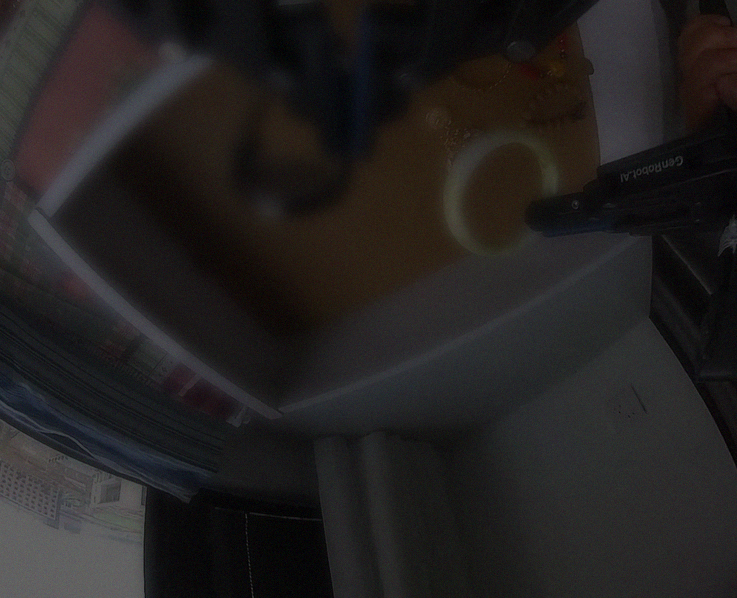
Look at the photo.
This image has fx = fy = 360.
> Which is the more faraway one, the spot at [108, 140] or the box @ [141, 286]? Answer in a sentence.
When the spot at [108, 140] and the box @ [141, 286] are compared by camera distance, the farther is the box @ [141, 286].
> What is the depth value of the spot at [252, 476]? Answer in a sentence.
In camera coordinates, the spot at [252, 476] has a depth of 55.3 centimetres.
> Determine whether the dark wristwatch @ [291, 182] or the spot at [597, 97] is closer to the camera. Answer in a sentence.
Of the dark wristwatch @ [291, 182] and the spot at [597, 97], nearest the camera position is the dark wristwatch @ [291, 182].
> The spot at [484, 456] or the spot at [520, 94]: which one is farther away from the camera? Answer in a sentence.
Of the spot at [484, 456] and the spot at [520, 94], the one sitting further away is the spot at [484, 456].
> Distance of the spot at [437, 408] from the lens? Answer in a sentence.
The depth at the spot at [437, 408] is 69.6 centimetres.
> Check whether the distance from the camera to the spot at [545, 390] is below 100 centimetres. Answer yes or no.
yes
